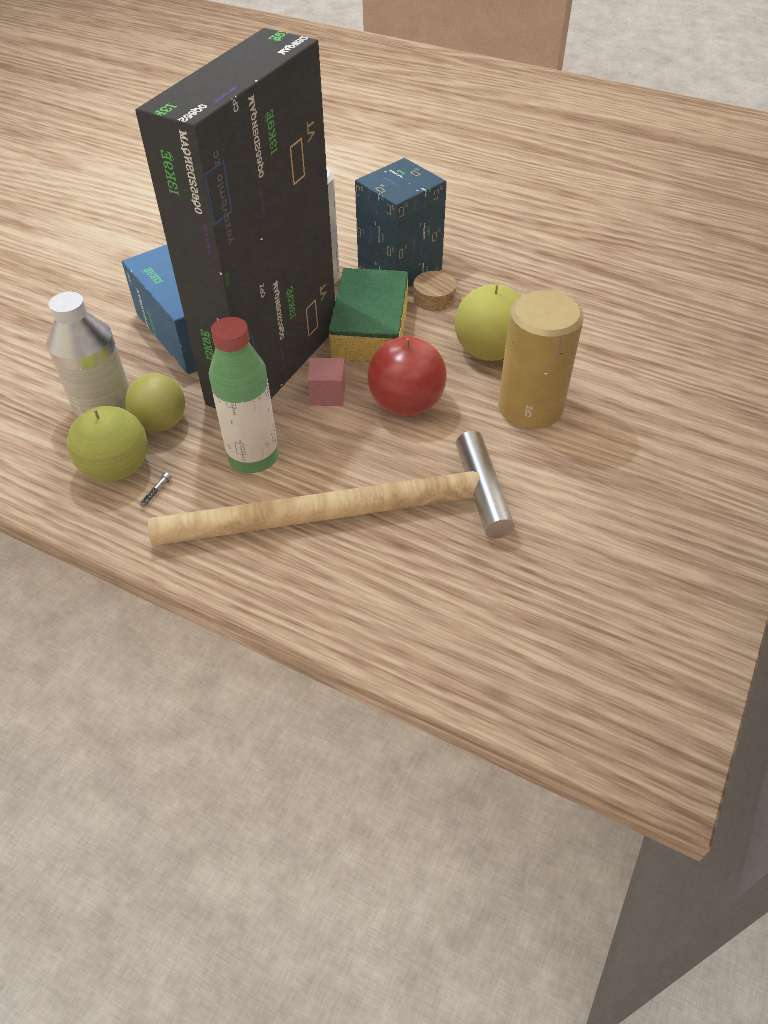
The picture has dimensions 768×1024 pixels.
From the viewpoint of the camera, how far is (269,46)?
0.69 metres

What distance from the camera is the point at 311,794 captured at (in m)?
1.23

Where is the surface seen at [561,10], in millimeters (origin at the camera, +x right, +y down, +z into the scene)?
(471, -1332, 2198)

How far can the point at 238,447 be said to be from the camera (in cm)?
76.3

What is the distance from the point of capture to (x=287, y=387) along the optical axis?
0.87 meters

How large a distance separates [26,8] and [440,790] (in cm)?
156.6

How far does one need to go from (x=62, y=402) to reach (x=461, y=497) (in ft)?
1.40

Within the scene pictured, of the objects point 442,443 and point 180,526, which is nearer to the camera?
point 180,526

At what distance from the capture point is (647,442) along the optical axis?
2.660 ft

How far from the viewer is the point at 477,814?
120.9 centimetres

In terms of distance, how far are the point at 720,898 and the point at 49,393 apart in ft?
2.52

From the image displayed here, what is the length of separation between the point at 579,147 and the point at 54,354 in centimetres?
81.2

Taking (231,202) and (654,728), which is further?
(231,202)

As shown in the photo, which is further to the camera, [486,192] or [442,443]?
[486,192]

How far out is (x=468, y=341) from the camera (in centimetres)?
85.5

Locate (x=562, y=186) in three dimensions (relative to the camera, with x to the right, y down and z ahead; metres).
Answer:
(0.241, -0.439, 1.116)

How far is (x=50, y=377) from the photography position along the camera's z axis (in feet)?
2.88
